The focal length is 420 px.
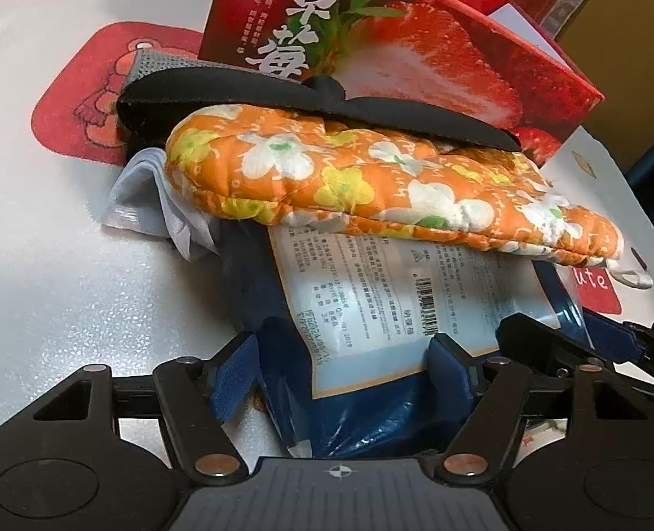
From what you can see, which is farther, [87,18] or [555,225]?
[87,18]

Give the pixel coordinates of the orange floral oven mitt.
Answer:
[383, 182]

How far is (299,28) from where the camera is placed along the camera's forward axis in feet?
0.748

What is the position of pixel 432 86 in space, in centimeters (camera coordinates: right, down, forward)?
(7.3, -12.3, 26.3)

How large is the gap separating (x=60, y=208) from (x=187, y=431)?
16.1cm

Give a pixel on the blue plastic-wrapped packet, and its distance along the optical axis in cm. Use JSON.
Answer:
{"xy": [372, 312], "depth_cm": 13.7}

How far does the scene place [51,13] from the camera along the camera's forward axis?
0.812 ft

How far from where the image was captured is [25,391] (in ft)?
0.419

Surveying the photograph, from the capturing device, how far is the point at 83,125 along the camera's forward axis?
207 mm

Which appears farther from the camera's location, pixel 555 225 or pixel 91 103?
pixel 91 103

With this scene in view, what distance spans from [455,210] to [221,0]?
0.197 metres

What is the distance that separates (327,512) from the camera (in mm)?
51

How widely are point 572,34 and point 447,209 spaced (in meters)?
0.724

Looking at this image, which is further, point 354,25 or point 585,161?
point 585,161

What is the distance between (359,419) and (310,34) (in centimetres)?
22.1

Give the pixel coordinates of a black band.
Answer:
[316,103]

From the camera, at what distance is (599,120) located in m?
0.663

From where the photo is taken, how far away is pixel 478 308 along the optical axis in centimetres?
14.9

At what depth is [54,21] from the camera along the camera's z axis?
0.801 ft

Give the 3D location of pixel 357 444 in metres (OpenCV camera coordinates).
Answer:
(0.009, 0.058, 0.126)
